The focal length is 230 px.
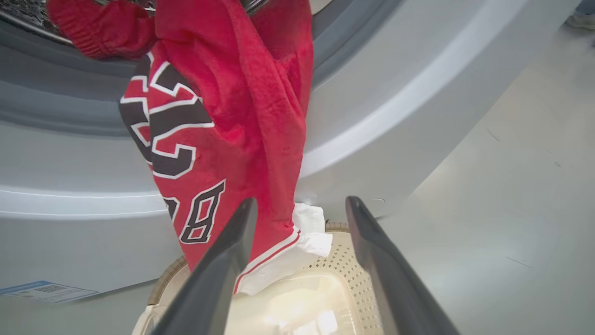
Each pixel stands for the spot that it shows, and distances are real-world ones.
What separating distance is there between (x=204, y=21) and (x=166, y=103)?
0.05 m

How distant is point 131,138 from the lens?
0.510ft

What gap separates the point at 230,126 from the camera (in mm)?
141

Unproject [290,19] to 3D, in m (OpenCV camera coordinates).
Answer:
(-0.004, -0.087, 0.122)

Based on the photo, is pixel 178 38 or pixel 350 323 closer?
pixel 178 38

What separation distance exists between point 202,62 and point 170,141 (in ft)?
0.16

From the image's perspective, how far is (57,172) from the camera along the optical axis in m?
0.15

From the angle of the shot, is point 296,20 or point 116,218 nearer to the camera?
point 296,20

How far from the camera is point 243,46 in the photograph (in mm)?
113

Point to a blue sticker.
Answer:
[42, 291]

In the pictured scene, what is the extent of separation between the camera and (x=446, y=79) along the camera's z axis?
0.539 feet

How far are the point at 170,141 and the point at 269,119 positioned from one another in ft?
0.20

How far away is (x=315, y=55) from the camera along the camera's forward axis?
13.4cm

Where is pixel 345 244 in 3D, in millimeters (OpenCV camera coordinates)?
(59, 84, 284)

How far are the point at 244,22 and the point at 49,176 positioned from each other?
0.578 feet

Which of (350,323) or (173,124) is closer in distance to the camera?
(173,124)

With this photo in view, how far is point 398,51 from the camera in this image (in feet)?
0.49

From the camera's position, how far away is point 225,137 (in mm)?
139
